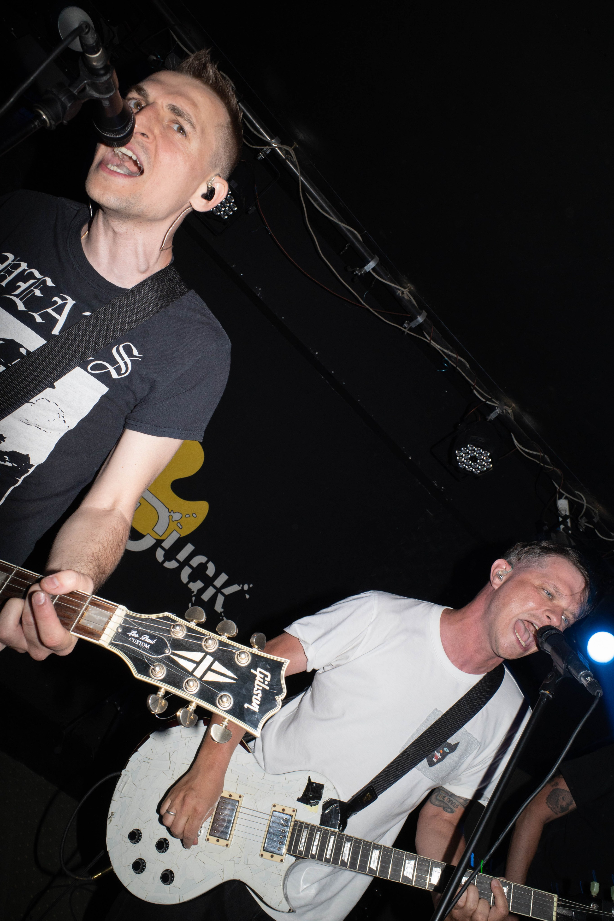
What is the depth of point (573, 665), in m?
1.157
